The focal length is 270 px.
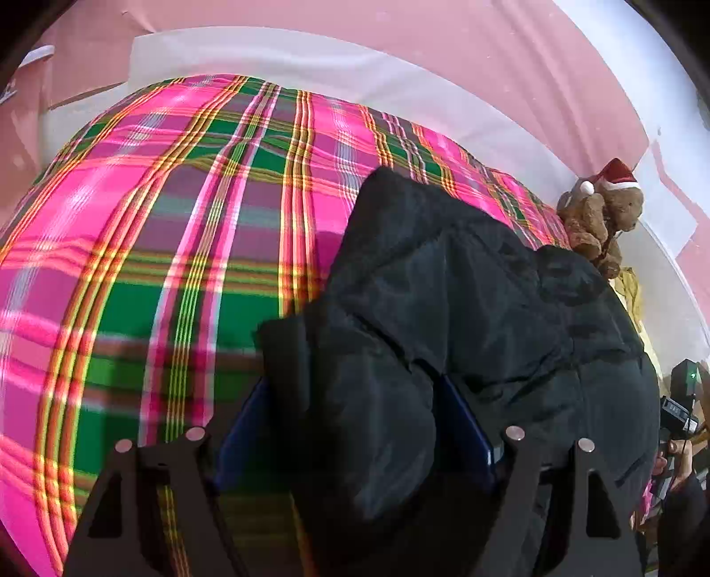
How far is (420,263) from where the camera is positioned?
125mm

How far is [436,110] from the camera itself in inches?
20.68

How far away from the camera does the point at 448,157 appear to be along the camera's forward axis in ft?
1.70

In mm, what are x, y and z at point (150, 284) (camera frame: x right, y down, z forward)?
(-120, -12, 132)

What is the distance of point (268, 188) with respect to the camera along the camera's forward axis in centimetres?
22.8

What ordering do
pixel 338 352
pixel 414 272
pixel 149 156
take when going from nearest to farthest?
1. pixel 338 352
2. pixel 414 272
3. pixel 149 156

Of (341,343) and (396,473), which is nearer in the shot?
(396,473)

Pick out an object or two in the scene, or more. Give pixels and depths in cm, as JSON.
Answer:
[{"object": "plaid bedspread", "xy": [155, 213], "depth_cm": 15.9}]

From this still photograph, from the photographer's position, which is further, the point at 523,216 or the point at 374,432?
the point at 523,216

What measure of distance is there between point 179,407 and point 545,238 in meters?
0.75

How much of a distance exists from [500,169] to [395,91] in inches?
16.00

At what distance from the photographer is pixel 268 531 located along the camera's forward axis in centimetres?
8.5

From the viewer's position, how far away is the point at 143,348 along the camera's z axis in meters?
0.11

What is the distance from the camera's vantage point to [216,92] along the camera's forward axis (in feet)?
1.02

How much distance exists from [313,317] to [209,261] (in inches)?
3.88

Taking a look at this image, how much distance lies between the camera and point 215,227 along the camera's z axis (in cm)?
17.9

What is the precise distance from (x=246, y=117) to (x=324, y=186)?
0.17 m

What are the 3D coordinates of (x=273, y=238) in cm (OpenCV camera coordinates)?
(-5.9, -5.0, 19.6)
